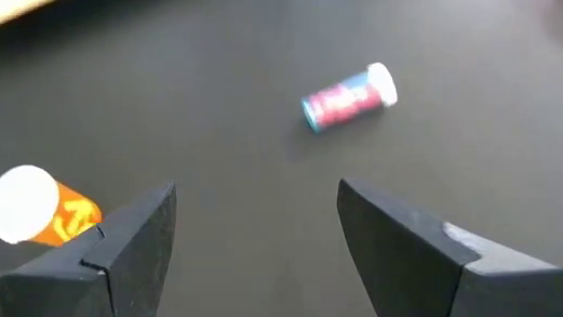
Is the medicine bottles at (348, 98) positioned to the left or right of the gripper in this frame?
right
How far ahead along the tool axis is the medicine bottles at (348, 98) from the TCP in cm?
15 centimetres
